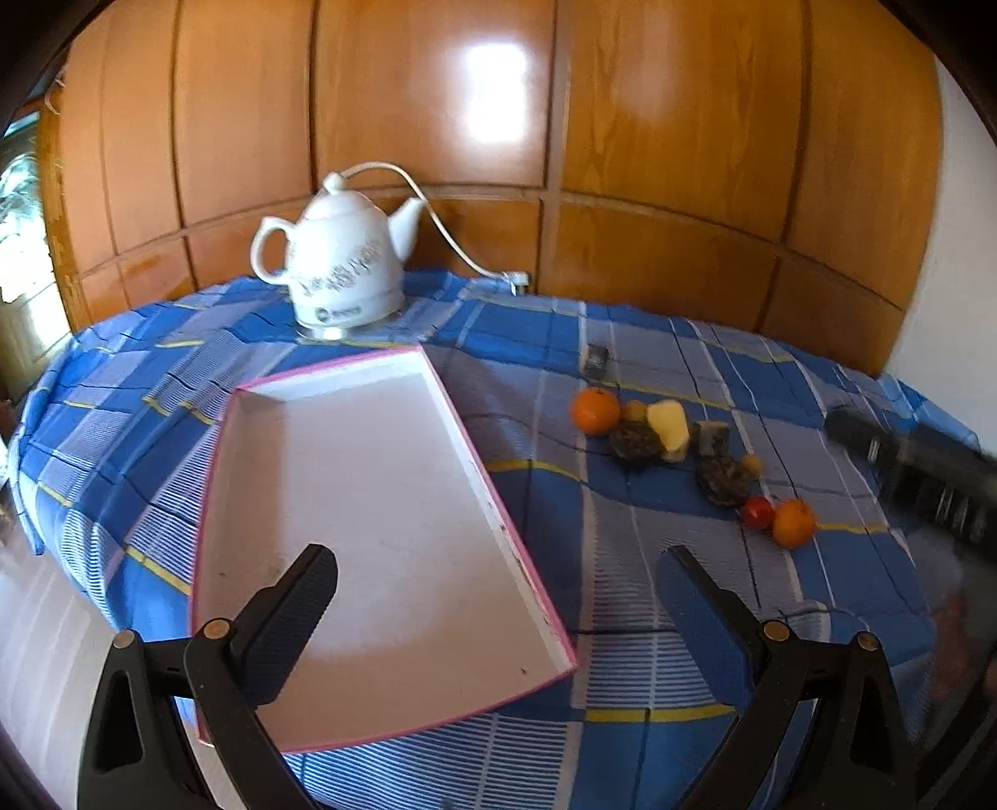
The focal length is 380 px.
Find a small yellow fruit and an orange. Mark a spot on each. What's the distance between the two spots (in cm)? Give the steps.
Small yellow fruit: pixel (635, 412), depth ≈ 31.0 cm
Orange: pixel (593, 409), depth ≈ 29.8 cm
Offset in the image plane ≈ 4.0 cm
Depth offset = 31.0 − 29.8 = 1.2 cm
Straight-line distance = √(offset in the image plane² + depth offset²) = √(4.0² + 1.2²) = 4.2 cm
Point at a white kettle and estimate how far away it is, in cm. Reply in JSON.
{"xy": [348, 251], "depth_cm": 36.7}
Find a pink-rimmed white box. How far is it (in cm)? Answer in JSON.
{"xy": [354, 457], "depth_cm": 27.2}
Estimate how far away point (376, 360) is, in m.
0.33
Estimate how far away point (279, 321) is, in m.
0.46
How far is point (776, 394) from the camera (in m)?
0.39
